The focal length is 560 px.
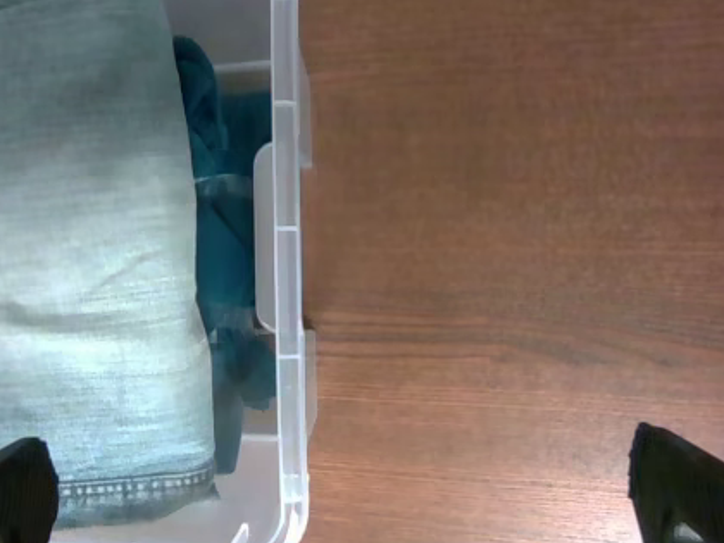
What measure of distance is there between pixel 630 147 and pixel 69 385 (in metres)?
0.331

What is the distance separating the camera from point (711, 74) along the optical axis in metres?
0.345

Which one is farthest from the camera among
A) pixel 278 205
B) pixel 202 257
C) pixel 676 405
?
pixel 676 405

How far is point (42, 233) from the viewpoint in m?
0.221

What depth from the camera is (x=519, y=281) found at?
0.351m

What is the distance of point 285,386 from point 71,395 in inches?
3.45

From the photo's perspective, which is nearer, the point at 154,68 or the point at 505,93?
the point at 154,68

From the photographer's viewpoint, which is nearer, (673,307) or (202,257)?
(202,257)

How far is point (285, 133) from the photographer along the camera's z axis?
0.737ft

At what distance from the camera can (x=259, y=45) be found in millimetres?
348

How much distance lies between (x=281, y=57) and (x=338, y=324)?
0.182m

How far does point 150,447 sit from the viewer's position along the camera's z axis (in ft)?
0.745

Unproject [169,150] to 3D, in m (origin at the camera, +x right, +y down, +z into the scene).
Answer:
(-0.083, -0.052, 0.236)

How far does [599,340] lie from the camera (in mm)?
347

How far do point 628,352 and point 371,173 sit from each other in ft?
0.620

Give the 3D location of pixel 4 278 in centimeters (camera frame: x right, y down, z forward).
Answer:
(-14.9, 0.3, 22.1)

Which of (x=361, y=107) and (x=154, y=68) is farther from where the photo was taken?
(x=361, y=107)

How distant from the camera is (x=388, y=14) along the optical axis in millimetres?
361

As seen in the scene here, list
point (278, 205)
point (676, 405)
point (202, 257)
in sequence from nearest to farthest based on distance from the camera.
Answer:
1. point (278, 205)
2. point (202, 257)
3. point (676, 405)

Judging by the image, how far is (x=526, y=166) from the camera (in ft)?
1.156

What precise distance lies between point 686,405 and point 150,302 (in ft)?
1.009

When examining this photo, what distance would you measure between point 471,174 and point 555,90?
0.238ft

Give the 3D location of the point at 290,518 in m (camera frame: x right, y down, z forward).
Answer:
(-0.029, 0.098, 0.223)
